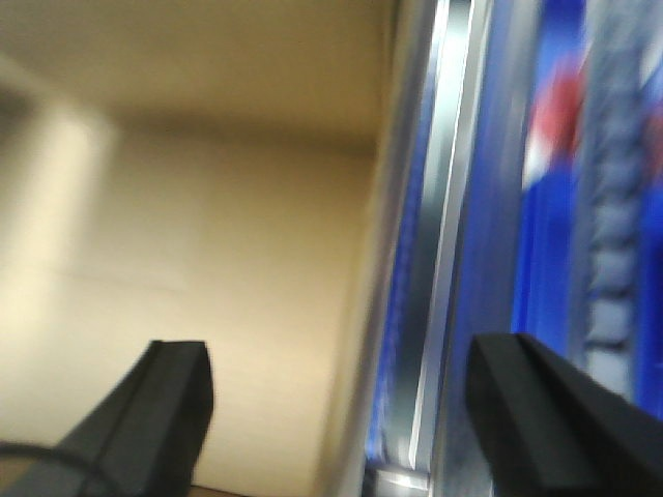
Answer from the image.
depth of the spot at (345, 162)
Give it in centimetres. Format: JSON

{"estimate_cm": 39.1}

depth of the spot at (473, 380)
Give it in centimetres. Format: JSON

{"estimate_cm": 11.5}

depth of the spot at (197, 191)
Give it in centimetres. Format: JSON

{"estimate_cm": 39.8}

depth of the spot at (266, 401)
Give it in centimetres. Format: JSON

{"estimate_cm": 33.3}

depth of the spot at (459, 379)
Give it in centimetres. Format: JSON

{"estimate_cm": 32.7}

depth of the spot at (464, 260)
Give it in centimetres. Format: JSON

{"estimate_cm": 36.3}

